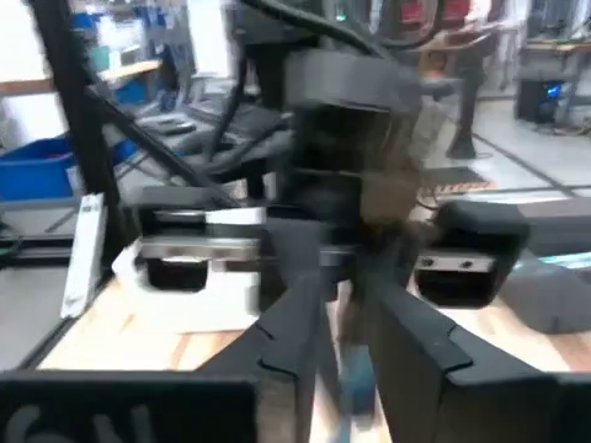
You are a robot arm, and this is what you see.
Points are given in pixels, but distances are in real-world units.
Kindly provide the distance between the point at x=558, y=304 and the point at x=438, y=331.
Around 15.3 inches.
How far is the point at x=516, y=121 located from the point at x=347, y=111?
Looks like 191.7 inches.
how far is the point at x=578, y=231 from the point at x=413, y=118 in real life
Approximately 16.6 inches.
How far is the point at x=516, y=121 beyond the point at x=438, y=331 as seen from the camera?
165.5 inches.
What distance separates the point at x=413, y=118 from the camera?
6.5 inches or so.
Need to know the nearer one: the point at x=296, y=138 or the point at x=578, y=231.
Going with the point at x=296, y=138.
From where this photo was taken, how far away is the point at x=558, y=304?
The depth is 14.9 inches.
